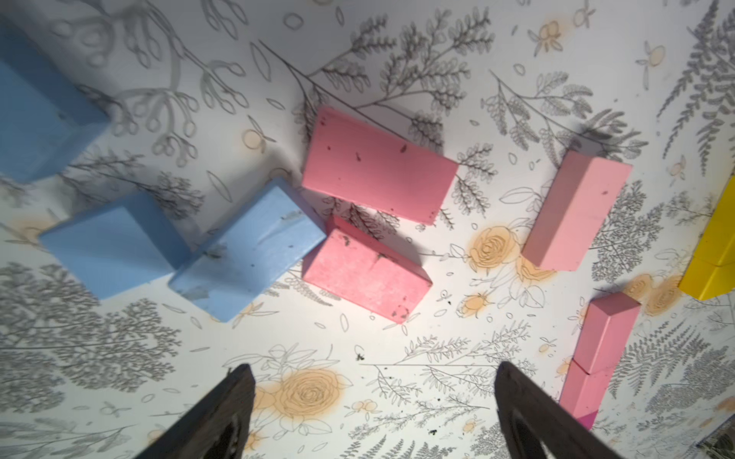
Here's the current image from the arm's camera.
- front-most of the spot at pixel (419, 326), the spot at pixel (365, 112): the spot at pixel (365, 112)
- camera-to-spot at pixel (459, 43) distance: 10 centimetres
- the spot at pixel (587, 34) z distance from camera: 11 centimetres
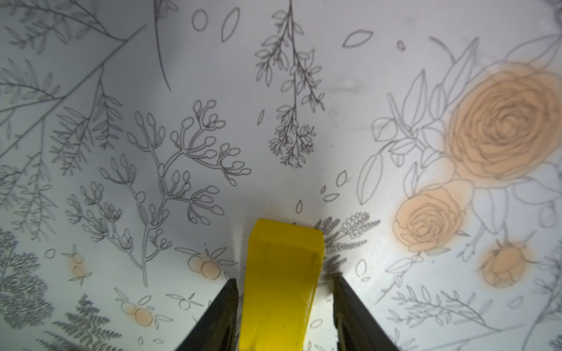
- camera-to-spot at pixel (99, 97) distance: 8 centimetres
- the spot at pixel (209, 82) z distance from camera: 8 centimetres
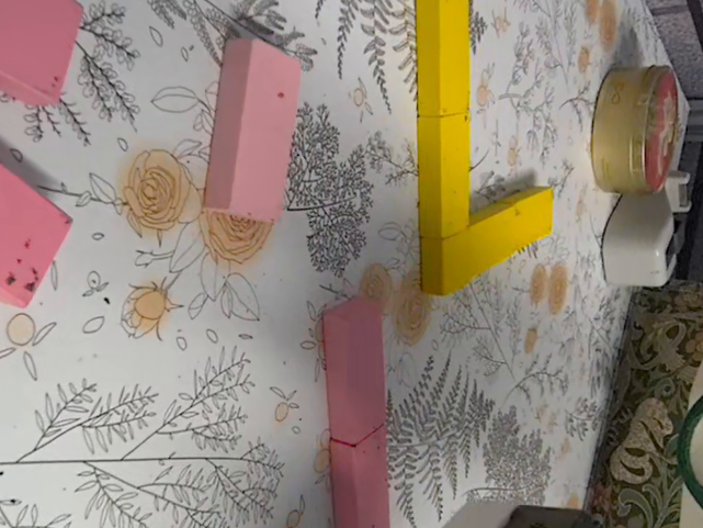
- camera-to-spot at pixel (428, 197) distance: 39 centimetres
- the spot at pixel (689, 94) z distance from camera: 89 centimetres
